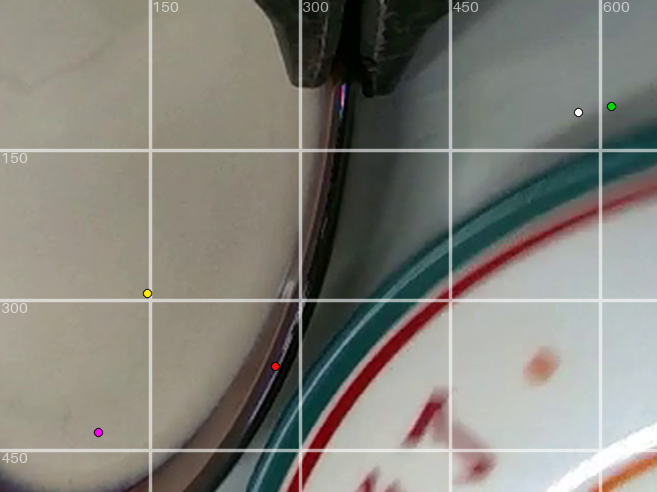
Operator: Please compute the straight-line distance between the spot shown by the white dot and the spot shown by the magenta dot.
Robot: 0.126 m
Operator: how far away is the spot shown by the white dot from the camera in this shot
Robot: 0.130 m
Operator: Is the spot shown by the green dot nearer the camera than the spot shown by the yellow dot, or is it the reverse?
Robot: The spot shown by the green dot
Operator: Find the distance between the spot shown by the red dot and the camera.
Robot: 0.144 m
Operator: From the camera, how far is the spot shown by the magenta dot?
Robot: 0.185 m
